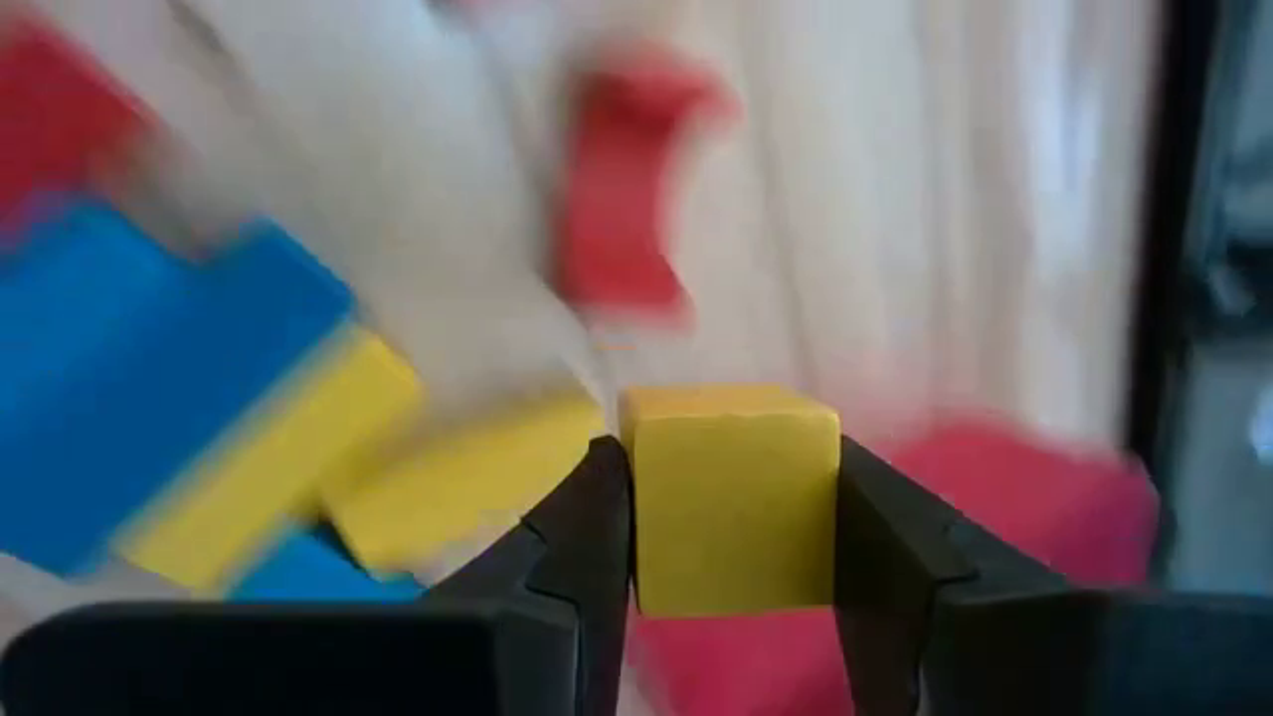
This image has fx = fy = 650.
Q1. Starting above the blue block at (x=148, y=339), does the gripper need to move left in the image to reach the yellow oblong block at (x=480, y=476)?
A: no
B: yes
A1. A

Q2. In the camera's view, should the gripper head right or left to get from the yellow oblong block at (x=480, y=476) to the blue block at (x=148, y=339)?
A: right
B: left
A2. B

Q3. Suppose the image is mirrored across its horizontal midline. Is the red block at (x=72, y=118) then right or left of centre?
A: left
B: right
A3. A

